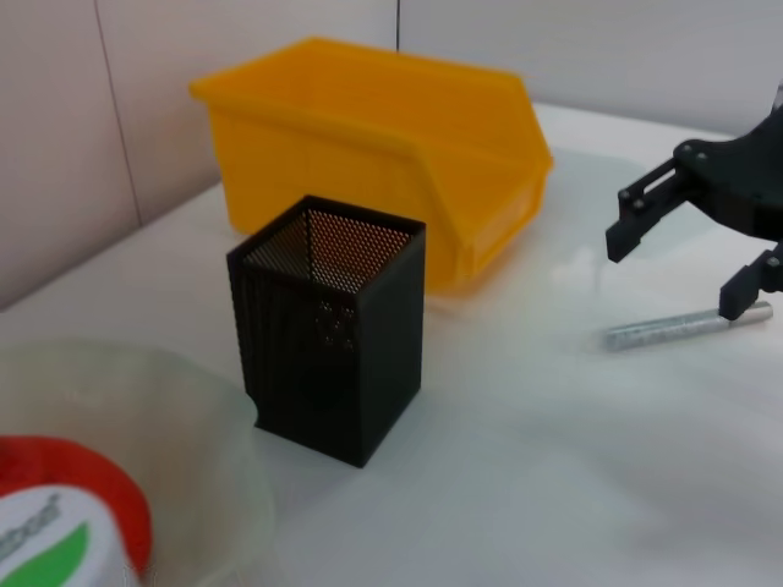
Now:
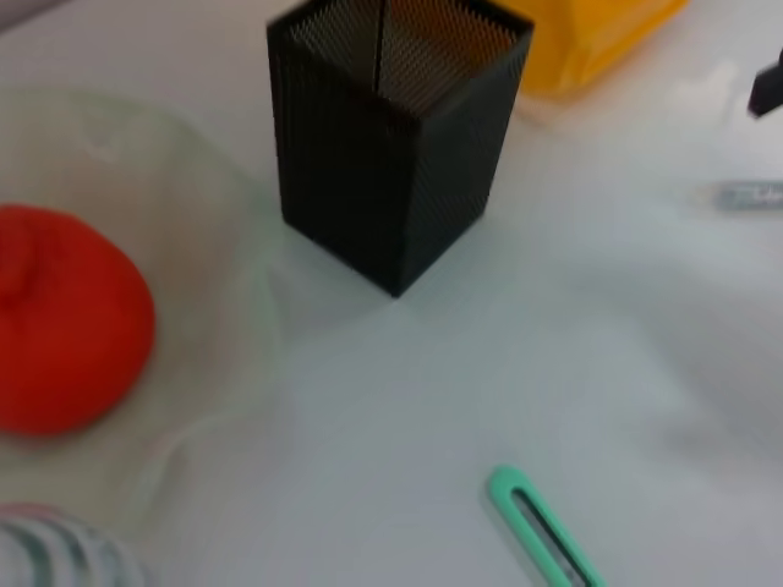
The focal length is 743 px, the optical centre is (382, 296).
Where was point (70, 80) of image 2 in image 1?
[41, 350]
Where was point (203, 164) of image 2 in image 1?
[177, 379]
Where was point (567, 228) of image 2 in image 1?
[492, 386]
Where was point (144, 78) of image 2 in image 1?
[108, 337]
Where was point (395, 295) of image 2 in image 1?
[360, 465]
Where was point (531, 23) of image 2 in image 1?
[422, 224]
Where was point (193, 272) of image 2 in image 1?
[178, 475]
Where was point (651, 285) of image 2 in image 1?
[573, 417]
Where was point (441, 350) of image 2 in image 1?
[410, 503]
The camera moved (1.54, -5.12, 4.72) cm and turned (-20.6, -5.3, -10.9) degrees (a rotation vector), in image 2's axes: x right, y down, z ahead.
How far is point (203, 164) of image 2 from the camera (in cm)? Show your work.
Same point in image 1: (177, 379)
Lens distortion: small
With the camera's turn undone = (177, 379) rotated by (20.6, 5.3, 10.9) degrees = (258, 75)
Parallax in y = 75 - 164 = -89 px
Pixels from centre = 75 - 296 = -221 px
Depth = (focal length * move down - pixels from centre * move ahead) / parallax = (743 * (-5.12) - (-221) * 4.72) / (-89) = (-3804.16 - (-1043.12)) / (-89) = -2761.04 / (-89) = 31.0 cm
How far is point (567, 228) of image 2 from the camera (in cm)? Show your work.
Same point in image 1: (492, 386)
Lens distortion: small
With the camera's turn undone = (492, 386) rotated by (20.6, 5.3, 10.9) degrees = (572, 143)
Parallax in y = 143 - 228 = -85 px
Pixels from centre = 143 - 296 = -153 px
Depth = (focal length * move down - pixels from centre * move ahead) / parallax = (743 * (-5.12) - (-153) * 4.72) / (-85) = (-3804.16 - (-722.16)) / (-85) = -3082 / (-85) = 36.3 cm
